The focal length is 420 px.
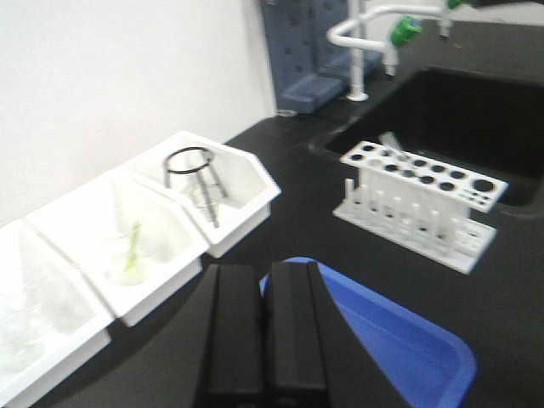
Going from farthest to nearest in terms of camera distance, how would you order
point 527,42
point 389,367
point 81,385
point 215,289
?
point 527,42
point 81,385
point 389,367
point 215,289

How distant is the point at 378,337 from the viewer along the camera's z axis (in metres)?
0.509

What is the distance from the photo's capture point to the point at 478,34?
1273 mm

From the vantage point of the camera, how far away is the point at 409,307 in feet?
1.778

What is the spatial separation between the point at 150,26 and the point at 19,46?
0.737 ft

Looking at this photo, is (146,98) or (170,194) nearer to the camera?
(170,194)

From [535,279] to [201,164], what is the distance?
1.691 feet

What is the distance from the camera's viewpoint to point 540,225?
0.623 metres

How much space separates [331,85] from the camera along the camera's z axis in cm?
102.3

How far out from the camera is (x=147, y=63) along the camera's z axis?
76.7 cm

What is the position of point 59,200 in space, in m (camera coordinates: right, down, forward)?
(-0.323, 0.021, 0.665)

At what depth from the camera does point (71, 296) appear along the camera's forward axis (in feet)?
1.765

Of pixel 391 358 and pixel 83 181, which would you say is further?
pixel 83 181

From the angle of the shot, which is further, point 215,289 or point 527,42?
point 527,42

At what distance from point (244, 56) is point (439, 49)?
62.8 centimetres

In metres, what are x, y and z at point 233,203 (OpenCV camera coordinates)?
(-0.054, 0.031, 0.767)

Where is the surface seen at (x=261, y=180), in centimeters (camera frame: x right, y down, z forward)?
(-0.2, -1.0, 68.9)

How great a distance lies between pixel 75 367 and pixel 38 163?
0.332 meters

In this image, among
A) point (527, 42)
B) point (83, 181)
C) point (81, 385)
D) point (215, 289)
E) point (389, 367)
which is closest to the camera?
point (215, 289)

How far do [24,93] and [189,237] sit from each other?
335 mm

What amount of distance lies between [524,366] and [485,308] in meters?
0.079

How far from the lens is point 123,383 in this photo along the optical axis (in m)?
0.070

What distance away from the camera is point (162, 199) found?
0.619 meters
